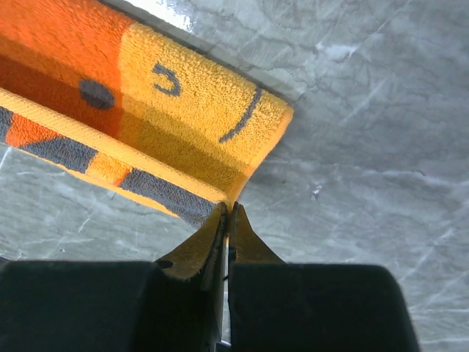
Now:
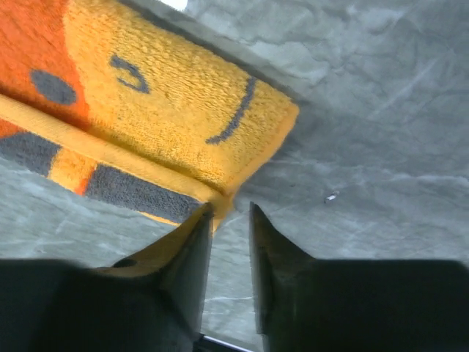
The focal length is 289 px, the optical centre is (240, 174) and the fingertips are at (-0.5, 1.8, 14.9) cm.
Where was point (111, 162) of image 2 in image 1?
[145, 168]
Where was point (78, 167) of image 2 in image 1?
[114, 169]
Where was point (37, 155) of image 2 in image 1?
[75, 157]
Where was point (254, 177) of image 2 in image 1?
[253, 175]
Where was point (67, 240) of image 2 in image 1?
[88, 238]
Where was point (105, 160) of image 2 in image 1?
[138, 165]
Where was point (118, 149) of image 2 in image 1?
[145, 156]
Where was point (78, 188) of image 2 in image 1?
[112, 186]
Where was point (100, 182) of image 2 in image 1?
[133, 183]
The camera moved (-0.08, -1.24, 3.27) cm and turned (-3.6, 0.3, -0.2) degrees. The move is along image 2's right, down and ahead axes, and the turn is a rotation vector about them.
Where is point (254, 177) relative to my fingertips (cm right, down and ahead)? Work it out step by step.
In image 1: (253, 175)
Lens distortion: small
Corrected for the turn = (253, 175) rotated by (3.6, -0.3, 0.2) degrees = (252, 157)
Disparity in y = 157 - 177 = -20 px
Pixels from centre = 157 - 174 = -17 px
Depth = (focal length * move down - pixels from centre * move ahead) / disparity = (289 * (-1.24) - (-17) * 3.27) / (-20) = (-358.36 - (-55.59)) / (-20) = -302.77 / (-20) = 15.1 cm
Right of the camera = (x - centre x) * depth / focal length = (254 - 240) * 15.1 / 289 = 0.7 cm
Down from the camera = (y - centre y) * depth / focal length = (177 - 174) * 15.1 / 289 = 0.2 cm
Offset = (right, down, depth) - fingertips = (0.7, 0.2, 15.1) - (-0.5, 1.8, 14.9) = (1.2, -1.6, 0.2) cm
Would closing now pinch that exact spot? maybe
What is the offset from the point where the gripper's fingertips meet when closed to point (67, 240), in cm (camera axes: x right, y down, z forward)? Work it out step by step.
In image 1: (88, 238)
Lens distortion: small
Corrected for the turn = (88, 238) rotated by (3.6, -0.3, 0.2) degrees = (88, 219)
Disparity in x = 88 - 67 = 21 px
Pixels from centre = 88 - 240 = -152 px
Depth = (focal length * move right - pixels from centre * move ahead) / disparity = (289 * (-0.08) - (-152) * 3.27) / 21 = (-23.12 - (-497.04)) / 21 = 473.92 / 21 = 22.6 cm
Right of the camera ~ -13.7 cm
Down from the camera ~ 5.2 cm
Offset = (right, down, depth) - fingertips = (-13.7, 5.2, 22.6) - (-0.5, 1.8, 14.9) = (-13.2, 3.4, 7.7) cm
Would closing now pinch that exact spot? no
